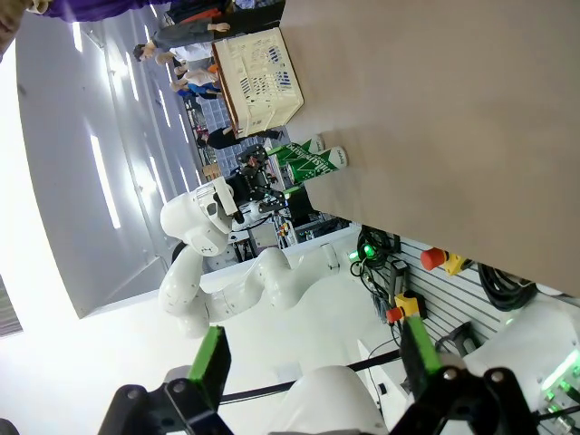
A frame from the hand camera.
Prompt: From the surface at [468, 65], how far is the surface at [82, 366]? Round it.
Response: 223 cm.

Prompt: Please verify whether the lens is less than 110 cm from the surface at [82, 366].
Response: Nope.

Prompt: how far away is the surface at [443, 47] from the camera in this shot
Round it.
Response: 30 cm.

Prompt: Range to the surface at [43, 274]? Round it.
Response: 176 cm.

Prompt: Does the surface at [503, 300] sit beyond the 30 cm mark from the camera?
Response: Yep.

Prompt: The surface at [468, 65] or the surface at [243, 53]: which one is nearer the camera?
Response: The surface at [468, 65].

